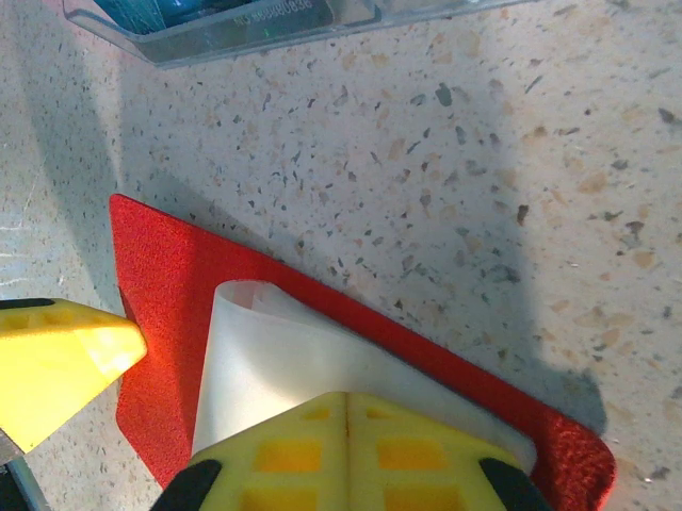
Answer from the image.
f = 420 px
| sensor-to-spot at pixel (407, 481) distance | 5.8 cm |
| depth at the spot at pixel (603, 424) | 7.1 cm |
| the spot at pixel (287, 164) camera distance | 11.5 cm |
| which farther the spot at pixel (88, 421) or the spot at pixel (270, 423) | The spot at pixel (88, 421) |
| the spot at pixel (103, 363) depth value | 15.7 cm |
